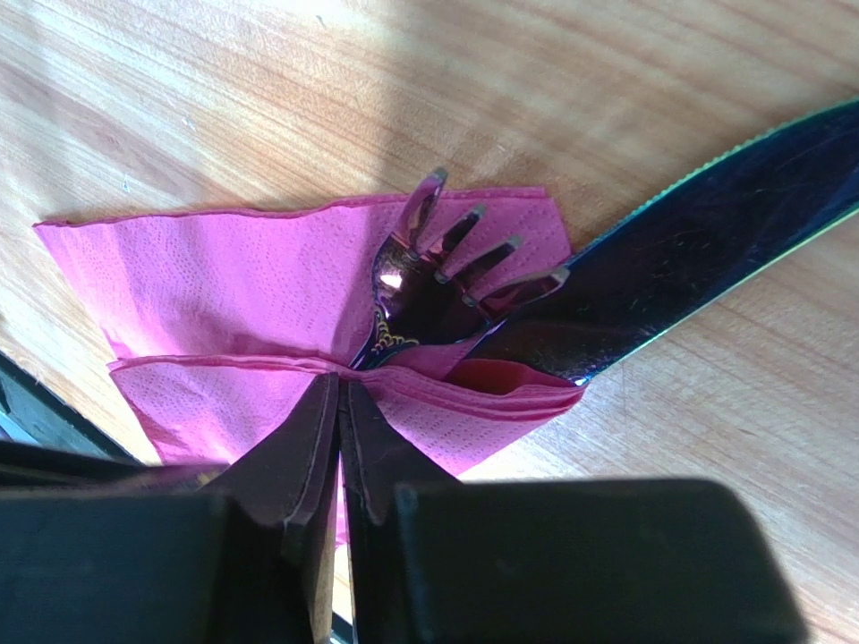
Question: Tapping the dark fork at pixel (x=427, y=309) on its right side as the camera sees it: will that move the dark fork at pixel (x=427, y=309) away from the long dark blade at pixel (x=808, y=173)?
Answer: yes

Question: After a horizontal flip of the picture, which one should I tell a viewer is the leftmost, the long dark blade at pixel (x=808, y=173) or the dark fork at pixel (x=427, y=309)?
Answer: the long dark blade

Question: Which fits the blank to make this true, closer to or farther from: 'the dark fork at pixel (x=427, y=309) is ___ the camera than the long dark blade at pixel (x=808, y=173)'?
Answer: farther from

